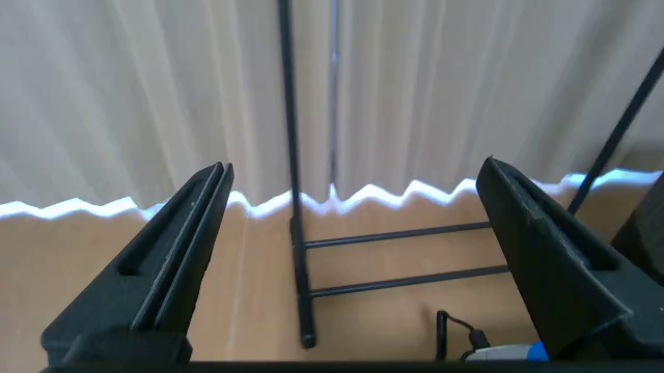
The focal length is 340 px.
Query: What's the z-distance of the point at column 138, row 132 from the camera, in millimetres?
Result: ~932 mm
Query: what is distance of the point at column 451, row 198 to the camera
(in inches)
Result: ~44.3 in
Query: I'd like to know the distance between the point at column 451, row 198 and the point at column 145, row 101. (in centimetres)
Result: ~96.4 cm
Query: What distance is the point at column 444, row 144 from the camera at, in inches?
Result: ~39.8 in
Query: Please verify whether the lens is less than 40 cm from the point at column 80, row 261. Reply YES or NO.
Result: NO
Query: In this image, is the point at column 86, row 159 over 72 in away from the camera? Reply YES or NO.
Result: NO
